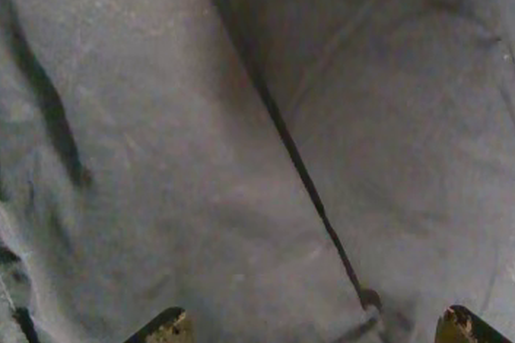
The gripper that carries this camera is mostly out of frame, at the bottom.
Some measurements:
Query: Say whether the arm needs to shift left or right to align with the garment at (231, 110). Answer in JSON.
Result: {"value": "left"}
Query: Along the approach direction, how far must the gripper still advance to reach the garment at (231, 110) (centimetres)? Answer in JSON.
Result: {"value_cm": 11.8}
